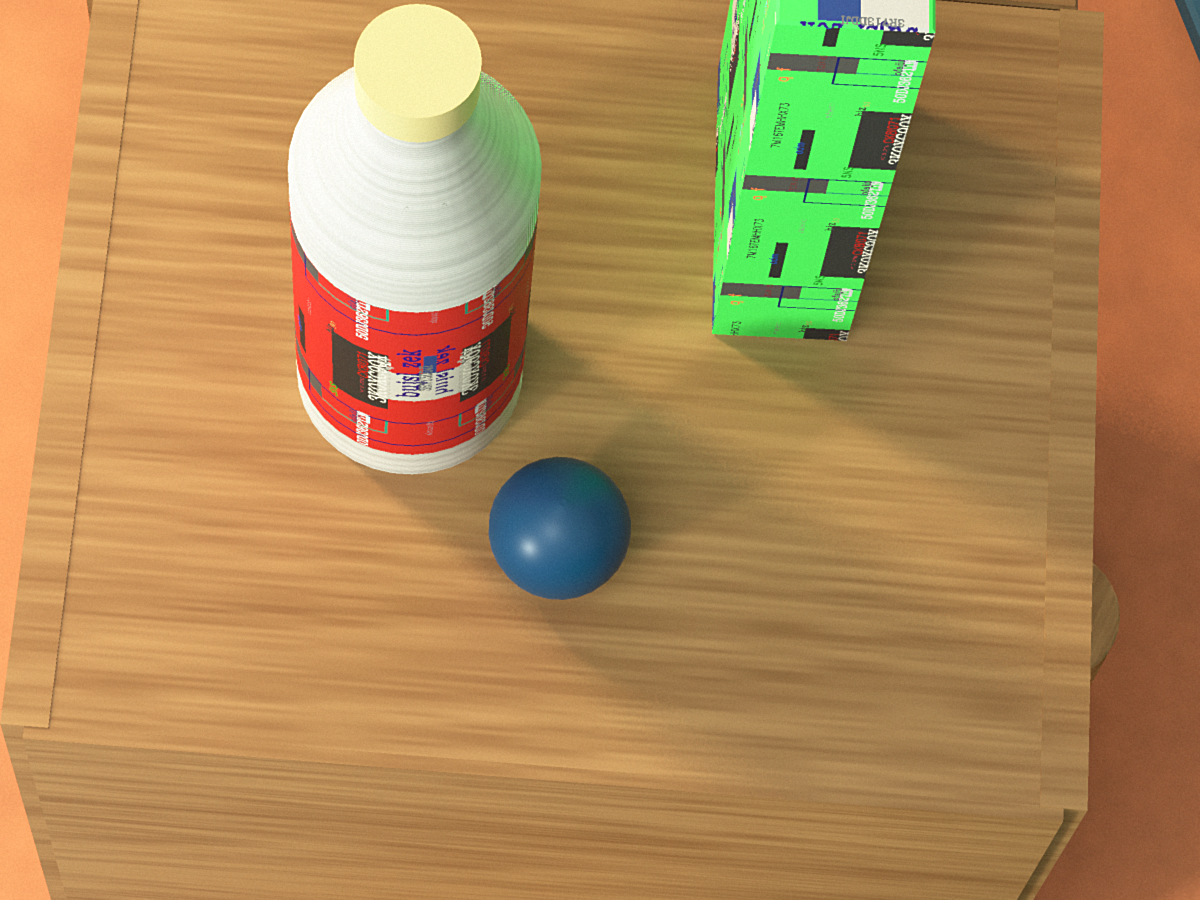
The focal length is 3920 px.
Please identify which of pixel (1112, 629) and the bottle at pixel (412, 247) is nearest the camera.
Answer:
The bottle at pixel (412, 247).
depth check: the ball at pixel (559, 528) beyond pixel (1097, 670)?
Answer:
No.
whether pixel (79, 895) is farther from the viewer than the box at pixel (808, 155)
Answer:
Yes.
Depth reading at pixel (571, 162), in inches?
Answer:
~44.2 inches.
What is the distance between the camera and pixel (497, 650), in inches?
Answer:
~42.0 inches.
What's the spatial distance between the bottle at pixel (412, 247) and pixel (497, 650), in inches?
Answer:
~6.0 inches.
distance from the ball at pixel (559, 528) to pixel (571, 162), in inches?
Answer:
~5.2 inches.
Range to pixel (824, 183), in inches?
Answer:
~39.8 inches.
